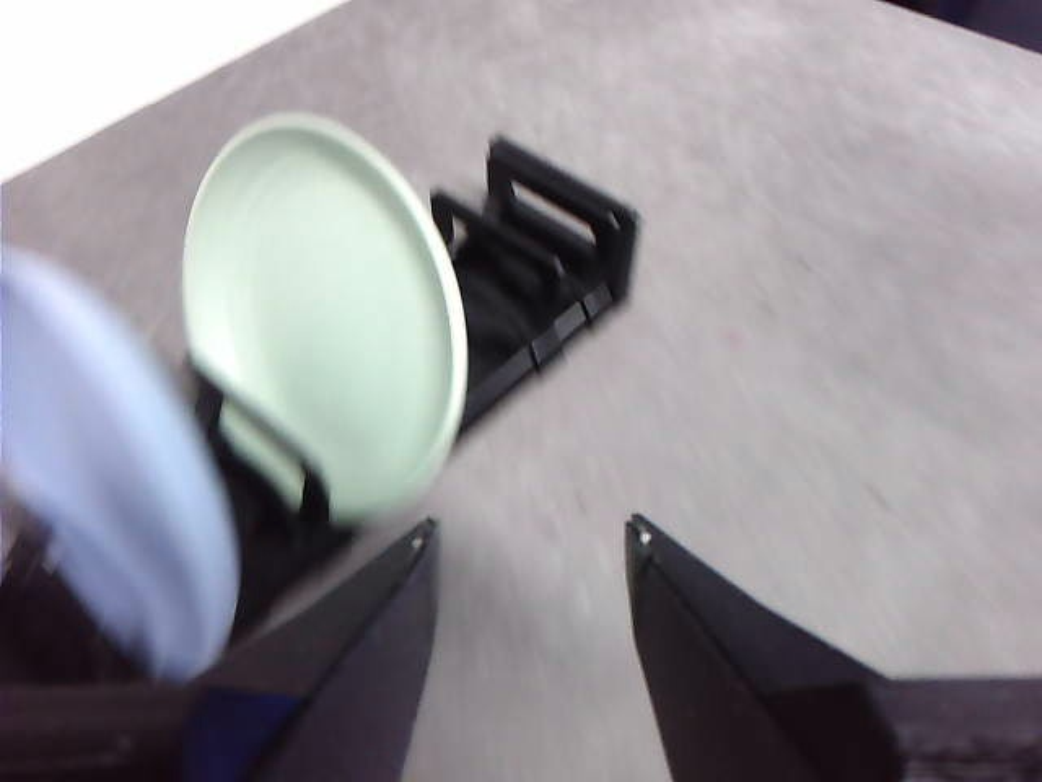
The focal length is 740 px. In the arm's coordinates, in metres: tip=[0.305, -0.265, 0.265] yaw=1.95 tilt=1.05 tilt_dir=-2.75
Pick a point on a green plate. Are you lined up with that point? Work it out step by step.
Green plate: pixel (323, 308)
Spot straight below the gripper: below the picture
Gap right in the picture ≈ -0.114 m
Gap up in the picture ≈ 0.217 m
Picture right, in the arm's axes = (cos(yaw), sin(yaw)) = (cos(1.95), sin(1.95)) = (-0.370, 0.929)
Picture up, in the arm's axes = (-sin(yaw), cos(yaw)) = (-0.929, -0.370)
Move = gap right * picture right + gap up * picture up = -0.114 * (-0.370, 0.929) + 0.217 * (-0.929, -0.370) = (-0.159, -0.186) m
New position = tip + move = (0.305, -0.265) + (-0.159, -0.186) = (0.146, -0.451) m
Distance to move = sqrt((-0.159)^2 + (-0.186)^2) = 0.245 m
Lined up (within 0.02 m)? 0.245 >= 0.02, so no
